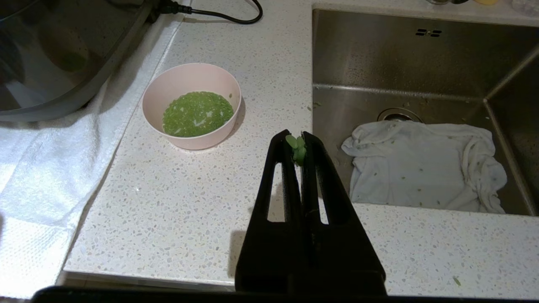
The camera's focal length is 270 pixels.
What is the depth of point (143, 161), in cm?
32.9
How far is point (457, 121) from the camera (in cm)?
60.1
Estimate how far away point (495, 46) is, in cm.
52.9
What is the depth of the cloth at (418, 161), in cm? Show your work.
Real size: about 30.2 cm
Opposite edges: (350, 157), (504, 168)
Size in pixels = sqrt((504 - 350)^2 + (168 - 157)^2) = 154 px
Depth = focal length * real size / size in pixels = 270 * 30.2 / 154 = 52.9 cm
